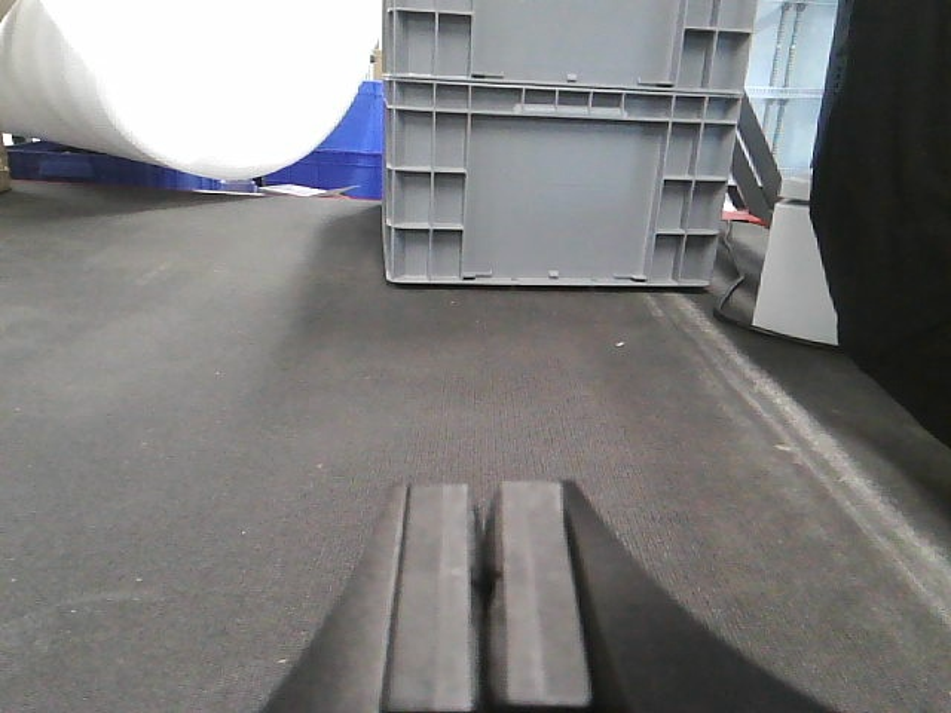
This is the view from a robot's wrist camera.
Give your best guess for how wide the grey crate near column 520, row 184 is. approx. 22.0 cm
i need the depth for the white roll approx. 118.0 cm
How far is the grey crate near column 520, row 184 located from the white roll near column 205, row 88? approx. 63.3 cm
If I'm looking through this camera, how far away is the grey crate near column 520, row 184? approx. 83.3 cm
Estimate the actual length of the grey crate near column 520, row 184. approx. 38.6 cm
